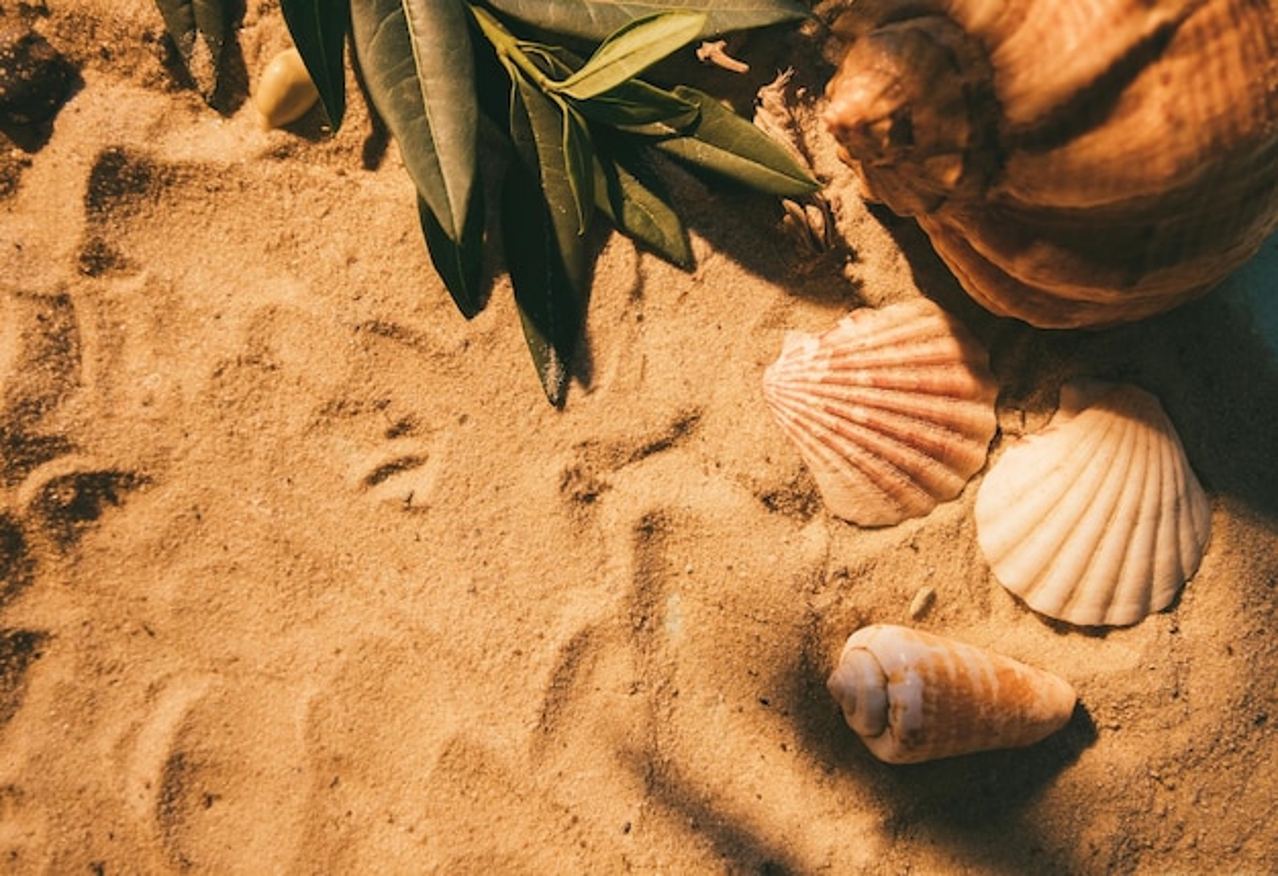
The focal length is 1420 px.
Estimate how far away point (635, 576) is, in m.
0.259
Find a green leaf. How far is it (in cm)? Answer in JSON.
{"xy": [542, 282], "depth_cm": 25.8}
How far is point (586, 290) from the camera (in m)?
0.262
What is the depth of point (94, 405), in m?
0.257
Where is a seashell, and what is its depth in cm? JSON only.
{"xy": [942, 697], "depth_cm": 25.1}
